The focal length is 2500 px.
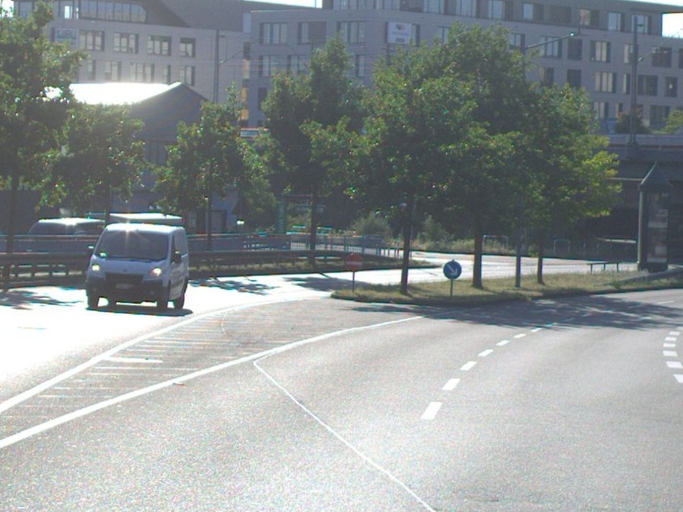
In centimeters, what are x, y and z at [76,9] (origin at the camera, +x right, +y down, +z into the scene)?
(-752, -697, 7109)

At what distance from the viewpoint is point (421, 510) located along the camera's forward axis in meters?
15.6

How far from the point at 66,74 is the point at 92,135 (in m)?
2.54

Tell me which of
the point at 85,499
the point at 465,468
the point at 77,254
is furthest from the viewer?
the point at 77,254

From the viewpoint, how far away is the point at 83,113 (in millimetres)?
70088

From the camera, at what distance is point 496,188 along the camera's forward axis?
79881 mm

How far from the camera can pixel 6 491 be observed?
15.4 m

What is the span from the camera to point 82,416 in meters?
22.4

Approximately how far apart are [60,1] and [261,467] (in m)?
53.9

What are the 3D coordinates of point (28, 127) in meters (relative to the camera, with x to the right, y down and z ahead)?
(-8.93, -3.65, 71.41)

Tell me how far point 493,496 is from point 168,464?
102 inches

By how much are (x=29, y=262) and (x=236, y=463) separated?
54009mm

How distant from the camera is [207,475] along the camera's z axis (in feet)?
56.5

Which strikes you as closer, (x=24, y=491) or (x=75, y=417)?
(x=24, y=491)

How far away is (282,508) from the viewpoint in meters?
15.1

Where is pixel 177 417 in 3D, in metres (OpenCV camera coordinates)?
(-1.51, 1.48, 22.99)

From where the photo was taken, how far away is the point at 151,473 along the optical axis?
17144 millimetres

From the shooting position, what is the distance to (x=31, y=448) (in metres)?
18.6

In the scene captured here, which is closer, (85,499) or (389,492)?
(85,499)

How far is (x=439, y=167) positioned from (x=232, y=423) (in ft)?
186

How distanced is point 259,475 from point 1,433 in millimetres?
3536

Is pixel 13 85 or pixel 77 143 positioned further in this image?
pixel 77 143

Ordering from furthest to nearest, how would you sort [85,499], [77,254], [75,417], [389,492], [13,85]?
[77,254], [13,85], [75,417], [389,492], [85,499]
